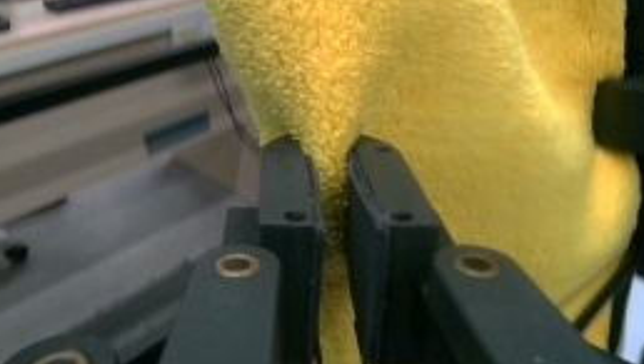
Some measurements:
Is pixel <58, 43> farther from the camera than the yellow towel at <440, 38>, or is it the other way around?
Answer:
Pixel <58, 43>.
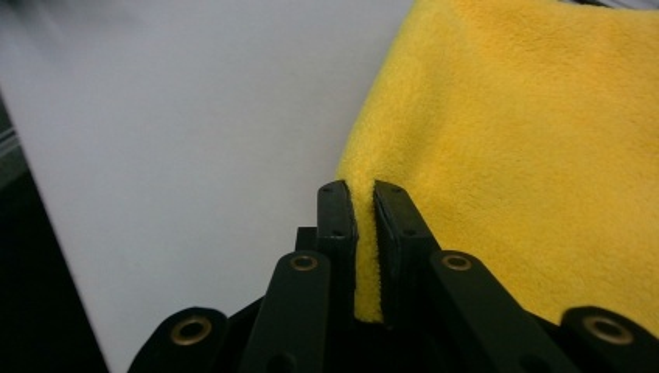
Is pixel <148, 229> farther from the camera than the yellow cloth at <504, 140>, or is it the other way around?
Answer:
Pixel <148, 229>.
